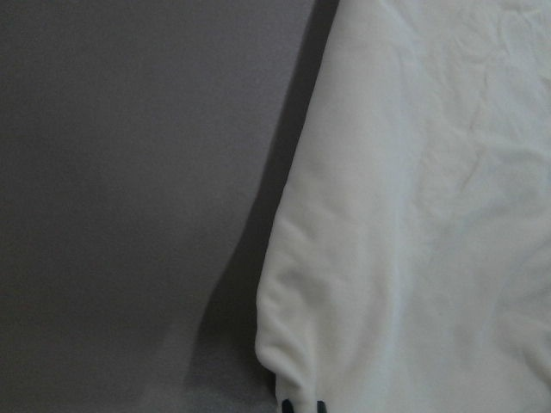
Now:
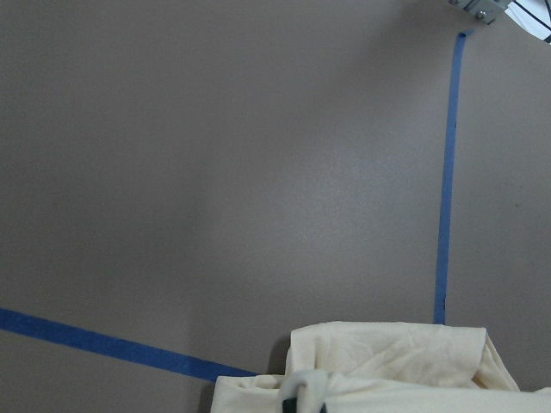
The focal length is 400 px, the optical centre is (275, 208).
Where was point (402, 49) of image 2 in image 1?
out of view
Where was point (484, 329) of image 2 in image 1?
out of view
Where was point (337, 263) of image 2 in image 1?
out of view
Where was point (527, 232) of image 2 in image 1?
out of view
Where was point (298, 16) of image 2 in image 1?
out of view
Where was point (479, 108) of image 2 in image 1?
out of view
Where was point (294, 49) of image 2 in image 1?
out of view
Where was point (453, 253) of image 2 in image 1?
out of view
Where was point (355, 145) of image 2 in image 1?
out of view
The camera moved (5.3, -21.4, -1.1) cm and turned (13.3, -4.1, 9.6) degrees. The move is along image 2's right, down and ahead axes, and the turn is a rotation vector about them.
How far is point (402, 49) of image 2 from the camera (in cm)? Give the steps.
In image 1: out of view, so can't triangulate
Depth by eye: about 36.0 cm
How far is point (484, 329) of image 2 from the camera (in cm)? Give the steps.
In image 1: out of view, so can't triangulate
Depth by eye: about 29.0 cm
